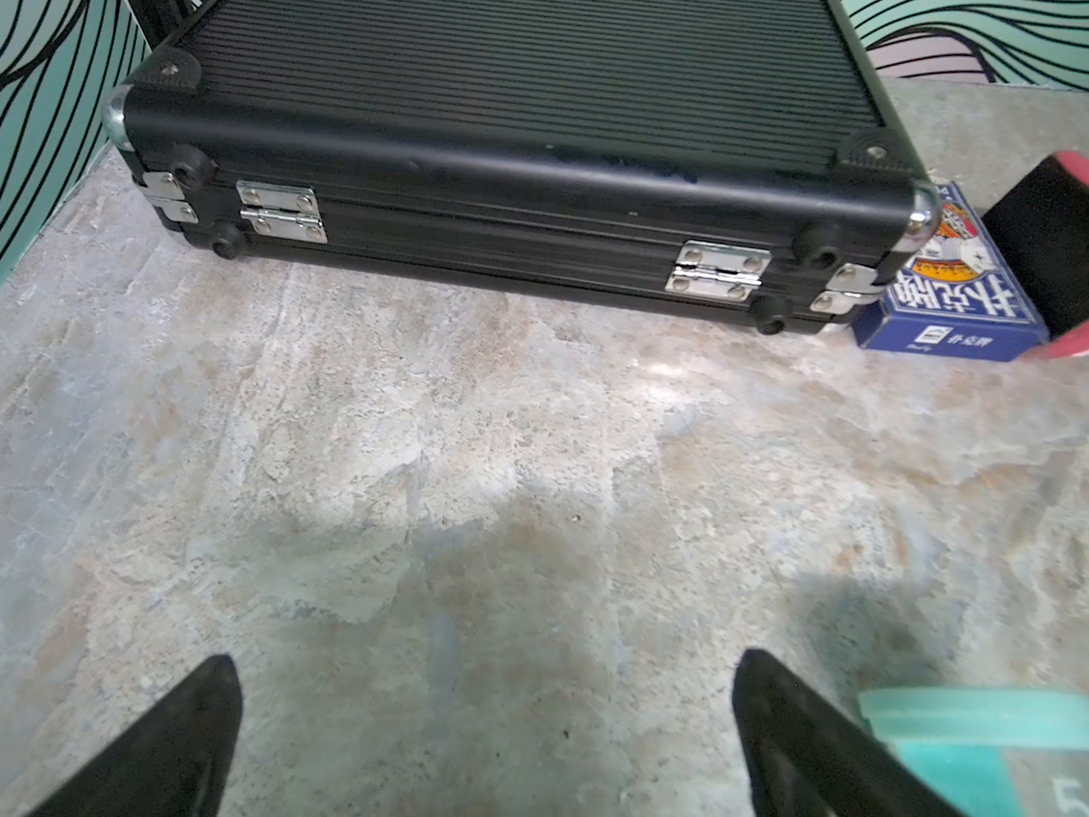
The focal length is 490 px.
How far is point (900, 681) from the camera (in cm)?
14.4
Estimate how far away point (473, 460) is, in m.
0.177
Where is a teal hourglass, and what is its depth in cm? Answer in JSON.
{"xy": [978, 732], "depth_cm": 10.7}
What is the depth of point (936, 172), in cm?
27.0
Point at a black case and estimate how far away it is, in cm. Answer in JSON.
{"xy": [513, 115], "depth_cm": 18.1}
